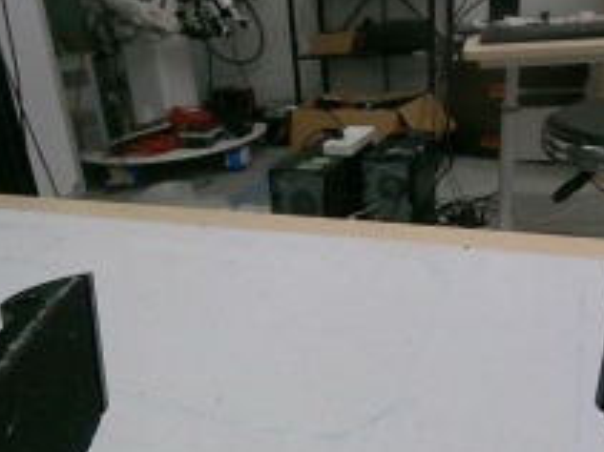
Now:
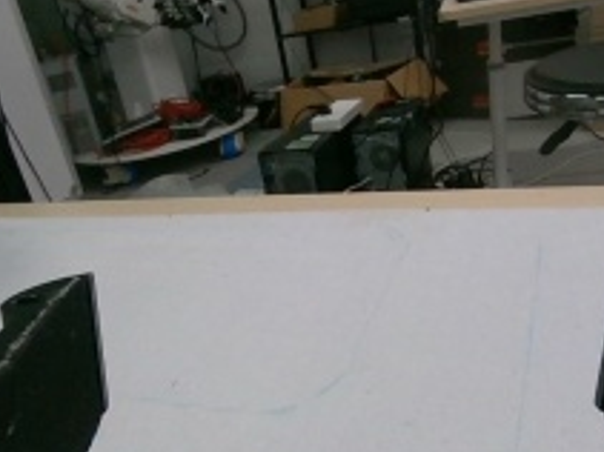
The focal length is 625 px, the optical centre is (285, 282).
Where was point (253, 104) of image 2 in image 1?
[263, 120]
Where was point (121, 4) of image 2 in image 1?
[143, 9]
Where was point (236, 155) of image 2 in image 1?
[240, 169]
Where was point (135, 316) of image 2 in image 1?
[174, 325]
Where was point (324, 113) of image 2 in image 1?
[337, 137]
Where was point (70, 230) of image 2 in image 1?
[100, 230]
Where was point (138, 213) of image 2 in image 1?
[170, 220]
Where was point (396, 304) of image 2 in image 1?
[442, 340]
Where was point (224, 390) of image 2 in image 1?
[272, 410]
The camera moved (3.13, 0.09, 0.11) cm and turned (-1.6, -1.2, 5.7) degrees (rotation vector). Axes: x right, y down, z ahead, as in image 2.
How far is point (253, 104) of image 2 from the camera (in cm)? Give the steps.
Same point in image 1: (263, 120)
Lens distortion: small
Without the rotation = (263, 120) rotated by (1.6, 1.2, -5.7) degrees = (259, 104)
Disparity in x = 259 - 253 = 6 px, too small to triangulate
Estimated depth ≈ 326.9 cm
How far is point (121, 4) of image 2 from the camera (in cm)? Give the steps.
Same point in image 1: (143, 9)
Lens distortion: small
Without the rotation = (143, 9) rotated by (1.6, 1.2, -5.7) degrees = (128, 4)
Disparity in x = 128 - 121 = 7 px, too small to triangulate
Estimated depth ≈ 283.5 cm
